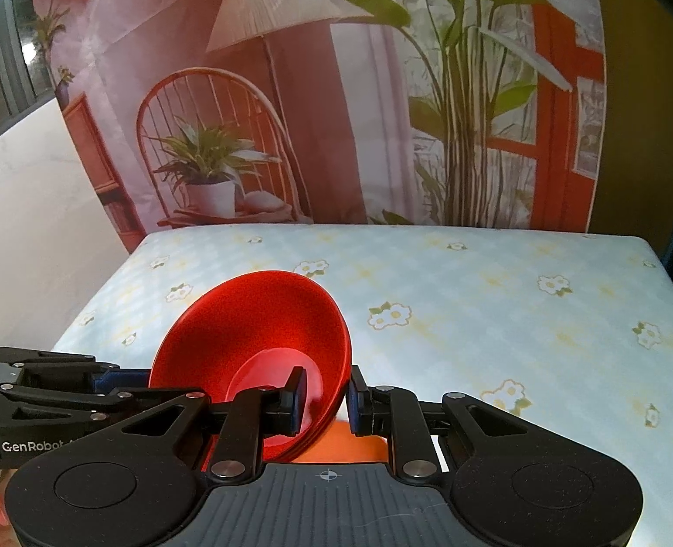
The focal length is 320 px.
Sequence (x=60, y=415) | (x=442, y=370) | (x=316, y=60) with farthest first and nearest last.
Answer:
(x=316, y=60) > (x=442, y=370) > (x=60, y=415)

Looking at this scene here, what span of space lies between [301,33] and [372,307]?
415mm

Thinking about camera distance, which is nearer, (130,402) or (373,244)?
(130,402)

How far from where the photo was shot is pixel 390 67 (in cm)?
39.8

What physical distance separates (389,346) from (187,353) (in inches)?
7.98

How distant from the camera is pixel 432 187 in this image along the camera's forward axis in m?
0.50

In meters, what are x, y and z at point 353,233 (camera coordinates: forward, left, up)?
(0.495, -0.026, 0.061)

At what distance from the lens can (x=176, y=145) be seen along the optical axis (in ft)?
2.00

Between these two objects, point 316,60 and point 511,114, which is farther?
point 316,60

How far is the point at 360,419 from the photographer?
0.319ft

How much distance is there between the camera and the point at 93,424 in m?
0.09

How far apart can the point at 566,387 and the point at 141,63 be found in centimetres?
86.5

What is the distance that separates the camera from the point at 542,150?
383 millimetres

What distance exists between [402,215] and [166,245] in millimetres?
461

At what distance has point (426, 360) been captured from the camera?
293 millimetres

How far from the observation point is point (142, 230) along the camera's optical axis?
33.51 inches

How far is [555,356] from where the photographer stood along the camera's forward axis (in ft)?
0.85

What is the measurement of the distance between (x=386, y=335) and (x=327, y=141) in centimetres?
35.0

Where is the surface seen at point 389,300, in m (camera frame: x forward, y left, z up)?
(0.365, -0.060, -0.030)

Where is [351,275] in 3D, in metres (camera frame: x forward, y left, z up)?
(0.412, -0.019, -0.002)

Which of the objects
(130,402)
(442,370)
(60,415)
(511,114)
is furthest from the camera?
(511,114)

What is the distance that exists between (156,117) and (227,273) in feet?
1.40
